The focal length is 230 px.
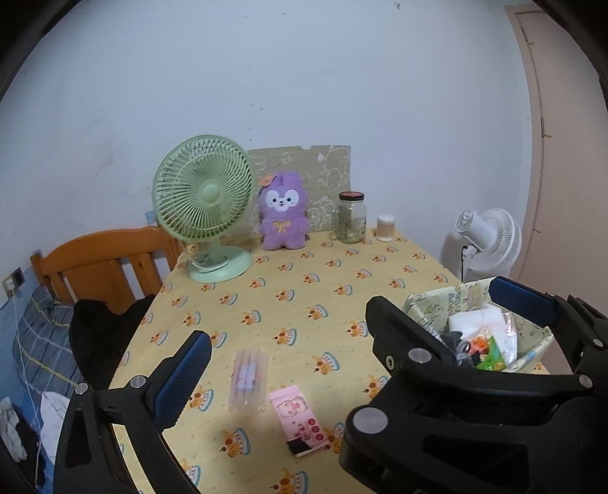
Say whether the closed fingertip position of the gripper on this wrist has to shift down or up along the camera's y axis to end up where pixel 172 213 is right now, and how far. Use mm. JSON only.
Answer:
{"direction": "up", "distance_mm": 131}

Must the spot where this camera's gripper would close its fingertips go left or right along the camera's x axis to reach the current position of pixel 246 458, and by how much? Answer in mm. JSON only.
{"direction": "left", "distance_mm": 65}

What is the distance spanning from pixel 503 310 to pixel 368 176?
0.567m

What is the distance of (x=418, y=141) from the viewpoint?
65.2cm

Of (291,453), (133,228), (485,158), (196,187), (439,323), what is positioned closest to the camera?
(291,453)

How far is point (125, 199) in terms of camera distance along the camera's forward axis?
580 millimetres

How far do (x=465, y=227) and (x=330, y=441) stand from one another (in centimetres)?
76.5

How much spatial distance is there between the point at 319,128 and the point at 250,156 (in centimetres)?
21.9

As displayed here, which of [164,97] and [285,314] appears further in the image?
[164,97]

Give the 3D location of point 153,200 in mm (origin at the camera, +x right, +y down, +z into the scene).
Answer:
(-275, -117, 344)

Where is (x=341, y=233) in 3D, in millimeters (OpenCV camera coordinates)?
(98, -94, 662)

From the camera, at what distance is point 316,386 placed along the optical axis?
27.4 centimetres

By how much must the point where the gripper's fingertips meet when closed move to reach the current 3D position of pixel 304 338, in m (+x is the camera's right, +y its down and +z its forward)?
(-0.003, 0.077, 0.223)

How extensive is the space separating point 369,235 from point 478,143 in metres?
0.648

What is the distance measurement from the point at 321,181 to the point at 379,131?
0.836 feet

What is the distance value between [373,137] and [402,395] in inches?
29.67

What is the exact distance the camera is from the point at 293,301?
43.9 centimetres

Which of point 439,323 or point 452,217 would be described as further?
point 452,217

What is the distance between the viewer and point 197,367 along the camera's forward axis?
0.302 ft

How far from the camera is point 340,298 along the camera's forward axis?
0.439m

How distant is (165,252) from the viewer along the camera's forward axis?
66.8 cm

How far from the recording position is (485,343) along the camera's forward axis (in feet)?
0.723

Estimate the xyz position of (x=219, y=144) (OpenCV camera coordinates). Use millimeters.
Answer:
(-163, -227, 373)

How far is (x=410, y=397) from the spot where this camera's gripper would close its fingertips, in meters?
0.087

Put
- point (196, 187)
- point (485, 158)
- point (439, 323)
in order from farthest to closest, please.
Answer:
point (485, 158), point (196, 187), point (439, 323)

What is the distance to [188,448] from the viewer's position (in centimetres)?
18.3

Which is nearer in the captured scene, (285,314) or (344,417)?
(344,417)
